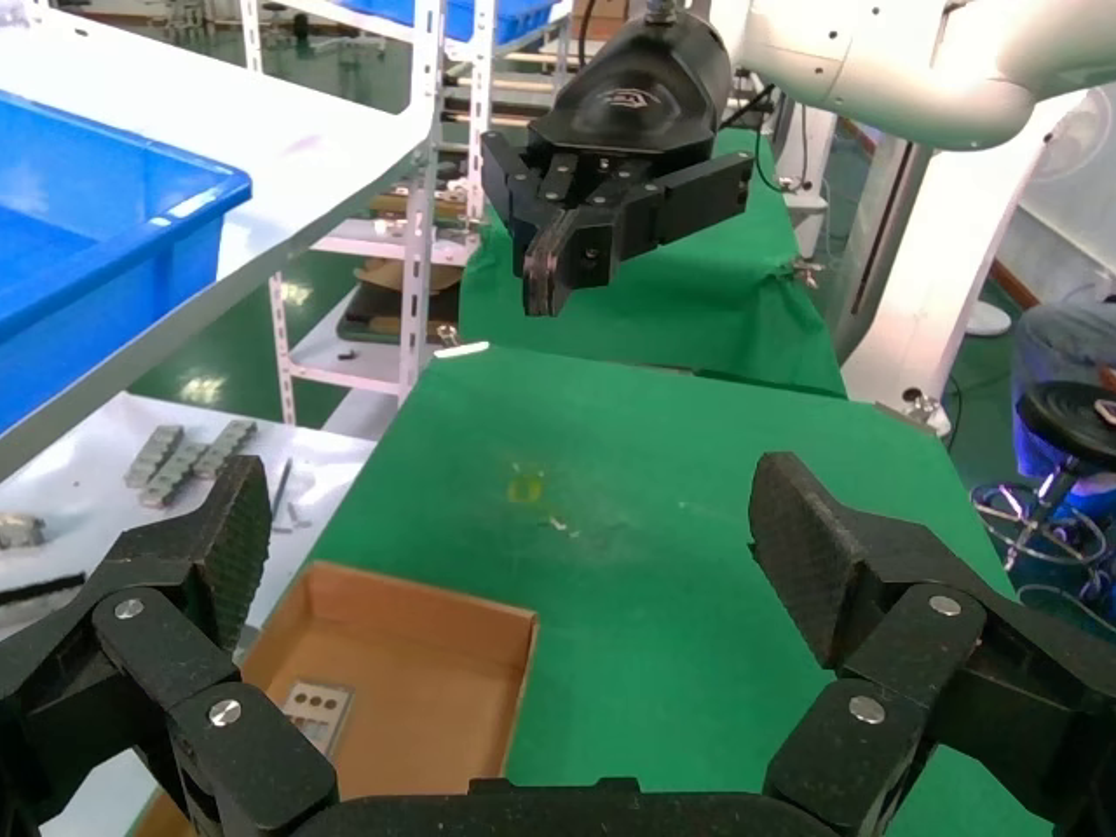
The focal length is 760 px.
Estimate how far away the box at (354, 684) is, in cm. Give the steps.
Real span ~ 19.0 cm
Edge pixels: (248, 658), (512, 724)
Span in pixels = sqrt((512 - 248)**2 + (724 - 658)**2) = 272 px
Distance = focal length * real span / span in pixels = 760 * 19.0 / 272 = 53.1 cm
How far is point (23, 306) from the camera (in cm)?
29.4
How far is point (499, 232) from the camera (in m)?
1.45
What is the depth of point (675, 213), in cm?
31.0
